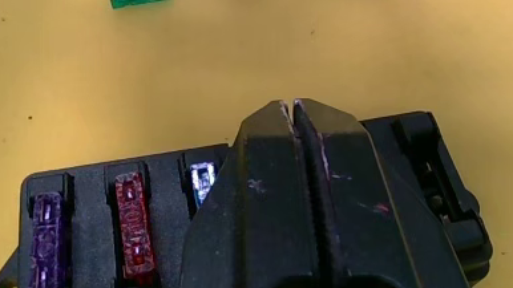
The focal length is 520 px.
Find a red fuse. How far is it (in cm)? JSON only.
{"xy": [137, 250], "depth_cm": 9.1}
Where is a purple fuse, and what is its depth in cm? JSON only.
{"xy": [49, 250], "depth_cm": 9.2}
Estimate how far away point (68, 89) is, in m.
0.141
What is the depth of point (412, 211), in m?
0.065
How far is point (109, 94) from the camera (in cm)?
13.9
